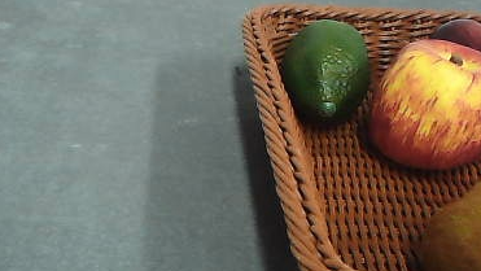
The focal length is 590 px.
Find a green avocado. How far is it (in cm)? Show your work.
Pixel: (326, 69)
Edges: (313, 22), (340, 123)
Apparent span = sqrt((340 - 313)^2 + (123 - 22)^2) = 105 px
True span: about 6.9 cm
Distance = focal length * true span / apparent span = 590 * 6.9 / 105 = 38.8 cm
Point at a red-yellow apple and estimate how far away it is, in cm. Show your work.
Pixel: (440, 101)
Edges: (417, 168), (458, 45)
Apparent span = sqrt((458 - 417)^2 + (168 - 45)^2) = 130 px
True span: about 7.4 cm
Distance = focal length * true span / apparent span = 590 * 7.4 / 130 = 33.6 cm
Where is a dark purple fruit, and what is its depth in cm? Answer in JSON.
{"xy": [472, 36], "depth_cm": 36.7}
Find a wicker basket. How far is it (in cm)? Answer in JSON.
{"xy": [316, 218], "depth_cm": 22.9}
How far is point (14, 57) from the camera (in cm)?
46.7
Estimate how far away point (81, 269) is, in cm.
28.1
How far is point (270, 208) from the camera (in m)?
0.329
